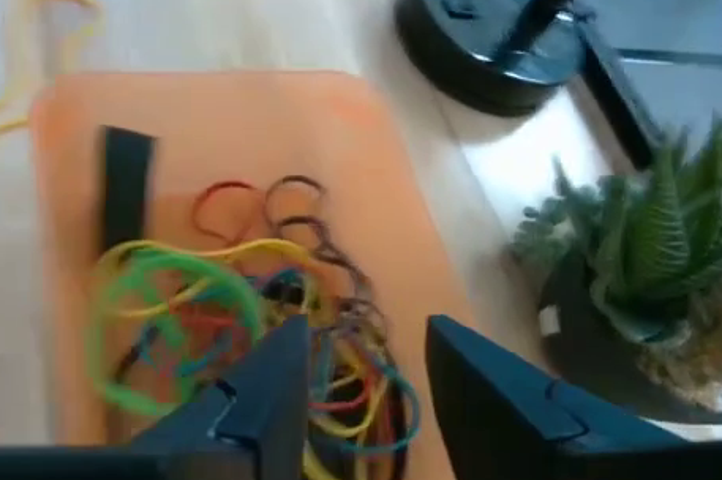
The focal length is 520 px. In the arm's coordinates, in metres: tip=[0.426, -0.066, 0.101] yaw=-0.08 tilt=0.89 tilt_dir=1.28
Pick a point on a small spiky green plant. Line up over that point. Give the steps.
Small spiky green plant: at (681, 242)
Spot straight below the gripper: (286, 432)
Gap right in the picture ≈ 0.121 m
Gap up in the picture ≈ 0.055 m
Picture right, in the arm's axes = (cos(yaw), sin(yaw)) = (cos(-0.08), sin(-0.08)) = (0.997, -0.080)
Picture up, in the arm's axes = (-sin(yaw), cos(yaw)) = (0.080, 0.997)
Move = gap right · picture right + gap up · picture up = 0.121 · (0.997, -0.080) + 0.055 · (0.080, 0.997) = (0.125, 0.045) m
New position = tip + move = (0.426, -0.066) + (0.125, 0.045) = (0.551, -0.021) m
Distance to move = √(0.125² + 0.045²) = 0.133 m
Lined up already (within 0.02 m)? 0.133 ≥ 0.02, so no
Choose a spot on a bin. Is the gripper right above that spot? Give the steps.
Bin: at (351, 179)
Spot straight below the gripper: (286, 432)
Gap right in the picture ≈ 0.020 m
Gap up in the picture ≈ 0.110 m
Picture right, in the arm's axes = (cos(yaw), sin(yaw)) = (cos(-0.08), sin(-0.08)) = (0.997, -0.080)
Picture up, in the arm's axes = (-sin(yaw), cos(yaw)) = (0.080, 0.997)
Move = gap right · picture right + gap up · picture up = 0.020 · (0.997, -0.080) + 0.110 · (0.080, 0.997) = (0.029, 0.108) m
New position = tip + move = (0.426, -0.066) + (0.029, 0.108) = (0.455, 0.042) m
Distance to move = √(0.029² + 0.108²) = 0.112 m
Lined up (within 0.02 m)? 0.112 ≥ 0.02, so no
